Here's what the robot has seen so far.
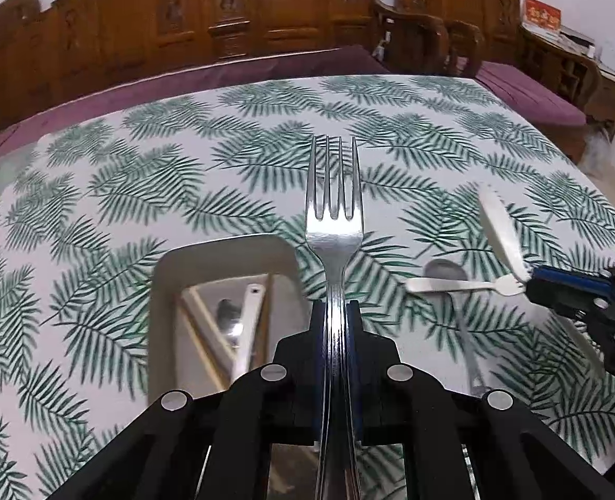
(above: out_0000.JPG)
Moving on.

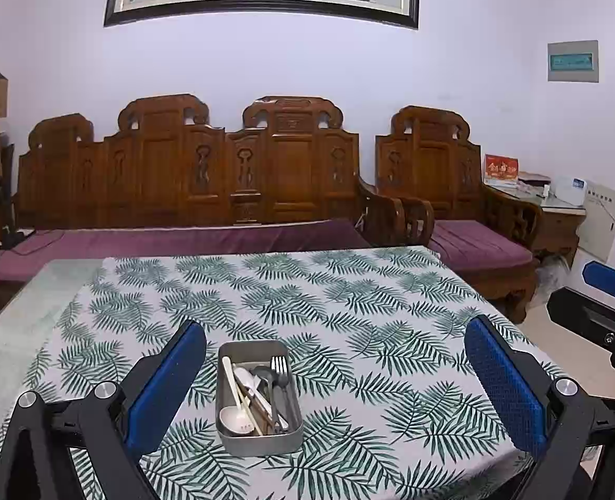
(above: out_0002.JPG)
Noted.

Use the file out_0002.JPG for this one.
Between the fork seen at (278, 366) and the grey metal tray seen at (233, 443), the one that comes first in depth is the grey metal tray.
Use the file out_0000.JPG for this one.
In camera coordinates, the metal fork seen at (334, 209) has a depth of 15.0 centimetres.
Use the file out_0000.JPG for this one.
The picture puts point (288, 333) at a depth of 26.8 centimetres.
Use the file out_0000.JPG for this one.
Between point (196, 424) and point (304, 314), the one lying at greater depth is point (304, 314).
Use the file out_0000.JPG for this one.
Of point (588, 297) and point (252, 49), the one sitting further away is point (252, 49).
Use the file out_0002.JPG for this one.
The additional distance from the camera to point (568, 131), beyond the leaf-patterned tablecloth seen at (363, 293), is 66.4 centimetres.
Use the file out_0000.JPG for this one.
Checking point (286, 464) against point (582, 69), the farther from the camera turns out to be point (582, 69).
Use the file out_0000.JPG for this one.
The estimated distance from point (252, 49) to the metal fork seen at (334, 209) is 122.4 centimetres.
